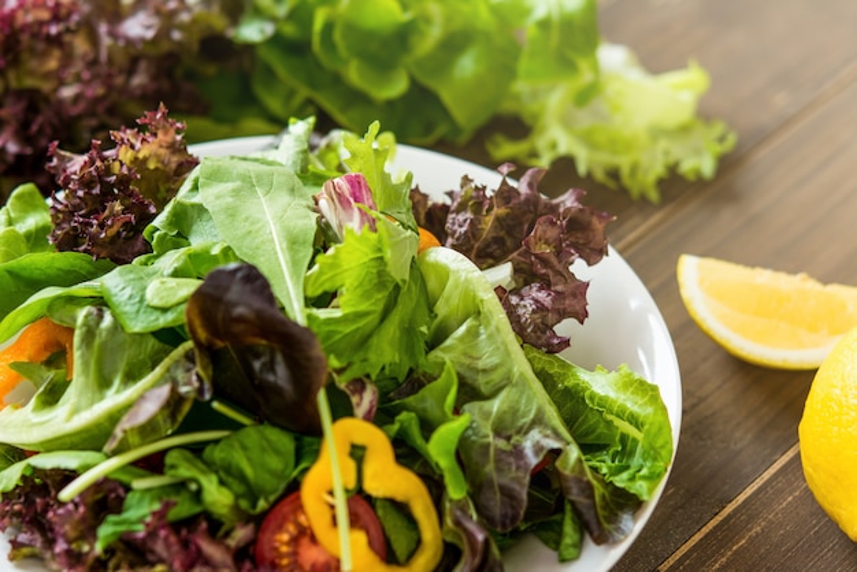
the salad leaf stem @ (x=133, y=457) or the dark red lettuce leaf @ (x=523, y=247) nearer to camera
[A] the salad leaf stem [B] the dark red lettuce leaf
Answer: [A]
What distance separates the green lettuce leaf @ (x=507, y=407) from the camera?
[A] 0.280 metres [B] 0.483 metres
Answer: [B]
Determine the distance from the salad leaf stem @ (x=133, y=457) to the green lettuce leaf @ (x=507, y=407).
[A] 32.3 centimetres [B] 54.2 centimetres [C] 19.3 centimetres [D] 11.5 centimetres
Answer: [D]
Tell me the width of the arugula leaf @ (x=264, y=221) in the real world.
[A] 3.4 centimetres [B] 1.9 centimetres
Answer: [A]
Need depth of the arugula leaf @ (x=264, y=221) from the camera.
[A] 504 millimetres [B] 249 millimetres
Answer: [A]
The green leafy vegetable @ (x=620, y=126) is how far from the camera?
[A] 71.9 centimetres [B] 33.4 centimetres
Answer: [A]
